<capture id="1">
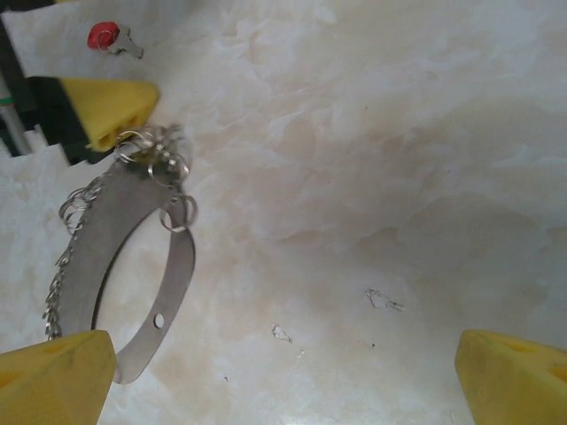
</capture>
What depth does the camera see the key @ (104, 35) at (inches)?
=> About 11.8 inches.
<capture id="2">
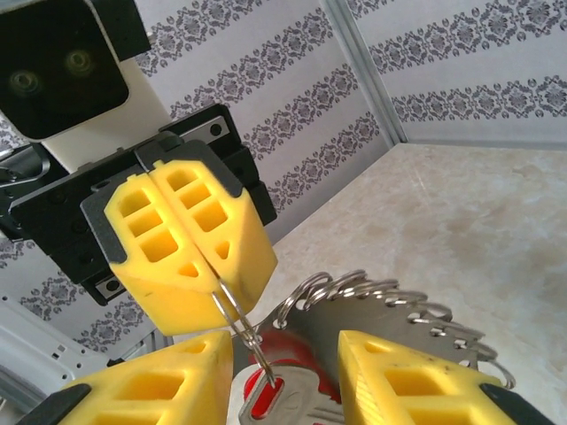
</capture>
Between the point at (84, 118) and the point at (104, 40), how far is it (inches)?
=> About 1.2 inches.
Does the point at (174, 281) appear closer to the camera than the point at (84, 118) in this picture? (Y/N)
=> Y.
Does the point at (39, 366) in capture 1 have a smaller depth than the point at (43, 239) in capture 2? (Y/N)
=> Y.
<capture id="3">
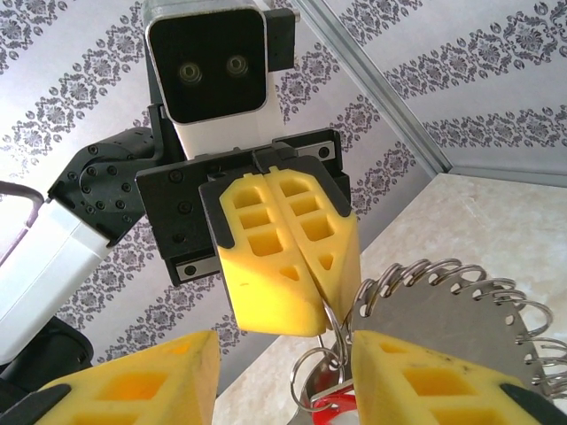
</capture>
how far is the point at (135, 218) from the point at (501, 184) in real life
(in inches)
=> About 22.4 inches.
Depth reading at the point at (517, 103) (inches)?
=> About 19.0 inches.
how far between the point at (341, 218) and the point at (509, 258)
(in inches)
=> About 17.2 inches.
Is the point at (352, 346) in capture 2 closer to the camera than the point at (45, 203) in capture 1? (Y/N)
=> Y.
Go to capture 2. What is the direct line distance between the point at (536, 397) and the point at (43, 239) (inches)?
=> About 15.6 inches.
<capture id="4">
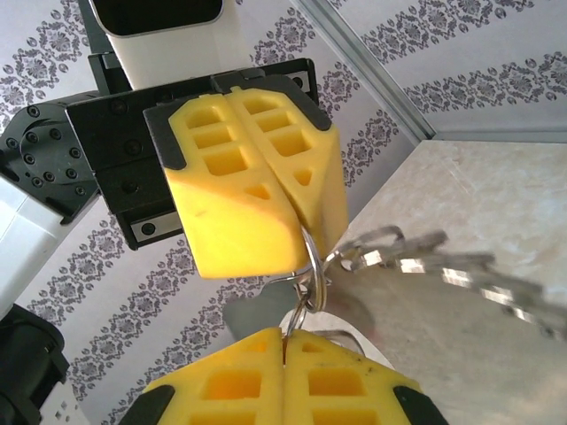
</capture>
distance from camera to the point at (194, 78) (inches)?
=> About 5.1 inches.
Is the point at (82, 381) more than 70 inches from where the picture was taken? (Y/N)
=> N.
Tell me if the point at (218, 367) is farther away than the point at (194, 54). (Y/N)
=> N.
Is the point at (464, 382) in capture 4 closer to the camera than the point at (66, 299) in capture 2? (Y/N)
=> Y.
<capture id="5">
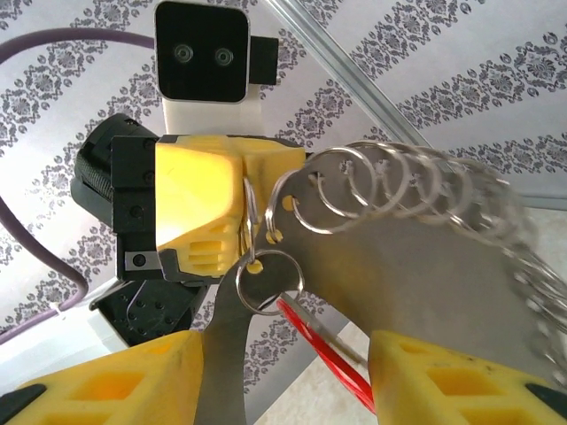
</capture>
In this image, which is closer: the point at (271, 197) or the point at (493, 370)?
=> The point at (493, 370).
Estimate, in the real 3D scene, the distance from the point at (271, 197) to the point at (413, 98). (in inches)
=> About 24.6 inches.
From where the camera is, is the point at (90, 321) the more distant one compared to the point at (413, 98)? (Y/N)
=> N.
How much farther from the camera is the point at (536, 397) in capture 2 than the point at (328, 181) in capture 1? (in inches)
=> 5.6 inches.
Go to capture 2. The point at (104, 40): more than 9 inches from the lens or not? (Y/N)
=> N.
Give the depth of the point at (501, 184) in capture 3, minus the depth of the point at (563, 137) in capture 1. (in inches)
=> 17.7 inches.
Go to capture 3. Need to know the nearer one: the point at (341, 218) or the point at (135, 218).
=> The point at (341, 218).
